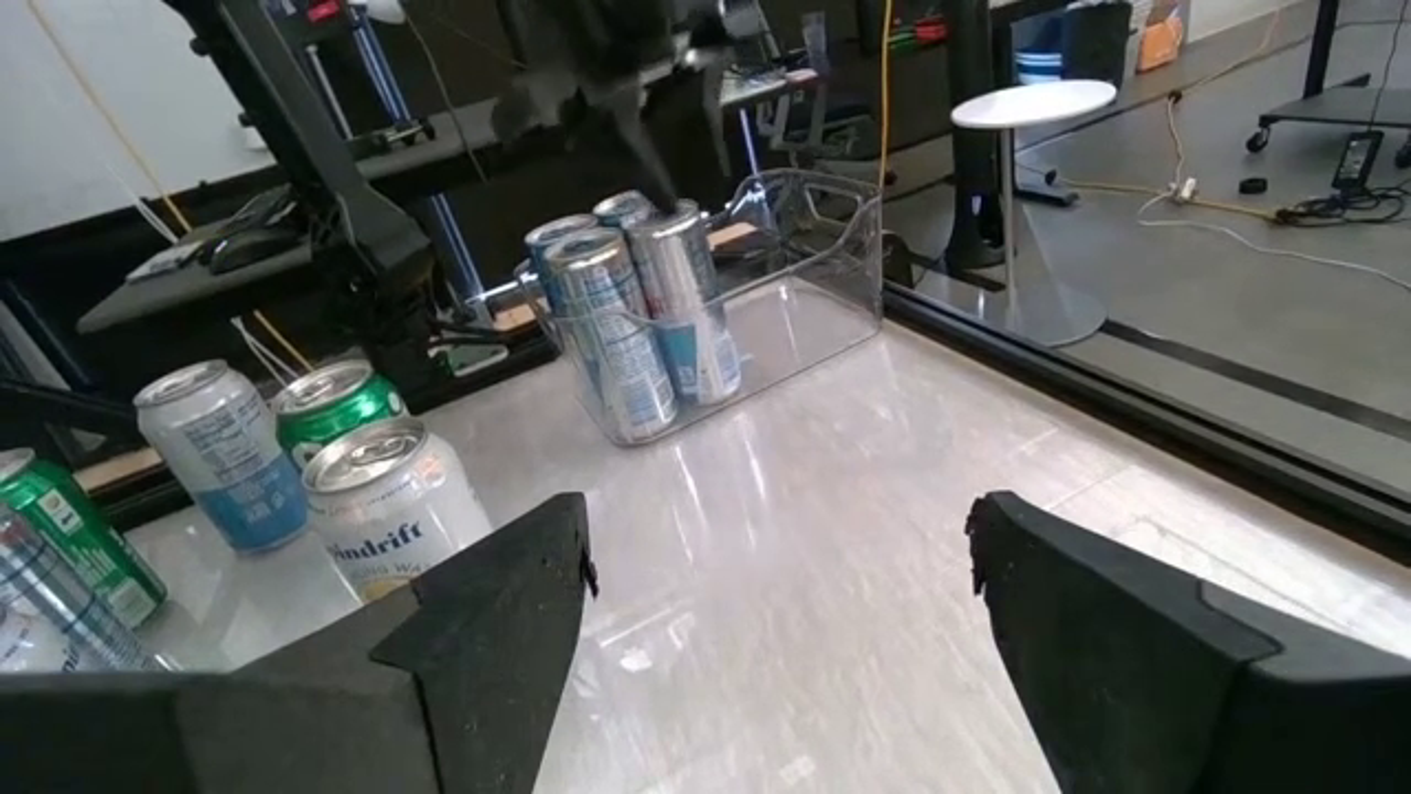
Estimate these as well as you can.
To pass between the silver can seen at 669,241 and the green can seen at 340,398 without going around either, which side of the silver can seen at 669,241 should the fingers skim past, right or left?
A. right
B. left
-> B
If the wrist turned the camera toward the green can seen at 340,398, would it be turning right or left?
A. left
B. right
-> A
